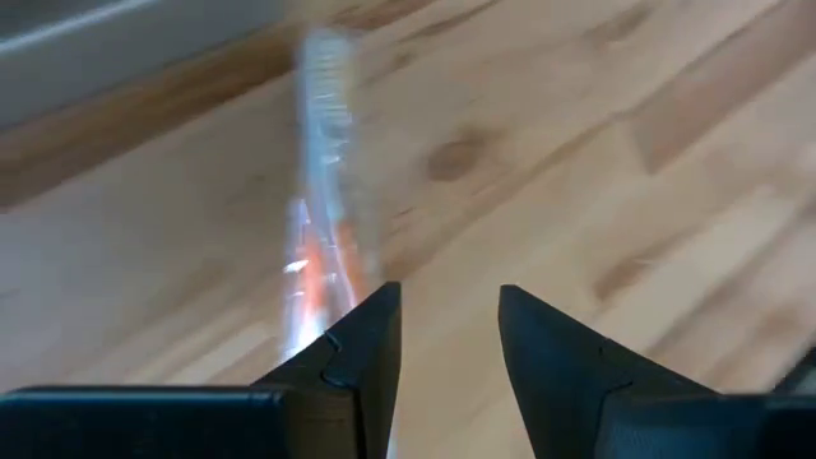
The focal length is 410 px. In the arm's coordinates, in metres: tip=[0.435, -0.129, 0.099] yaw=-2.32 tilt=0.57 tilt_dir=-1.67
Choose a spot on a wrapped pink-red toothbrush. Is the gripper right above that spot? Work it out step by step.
Wrapped pink-red toothbrush: at (319, 242)
Where the gripper would land: (354, 275)
Gap right in the image: about -0.015 m
Gap up in the image: about 0.015 m
Image right, in the arm's axes = (cos(yaw), sin(yaw)) = (cos(-2.32), sin(-2.32)) = (-0.681, -0.732)
Image up, in the arm's axes = (-sin(yaw), cos(yaw)) = (0.732, -0.681)
Move = gap right * image right + gap up * image up = -0.015 * (-0.681, -0.732) + 0.015 * (0.732, -0.681) = (0.021, 0.001) m
New position = tip + move = (0.435, -0.129) + (0.021, 0.001) = (0.456, -0.128) m
Distance to move = sqrt(0.021^2 + 0.001^2) = 0.021 m
Lined up (within 0.02 m)? 0.021 >= 0.02, so no
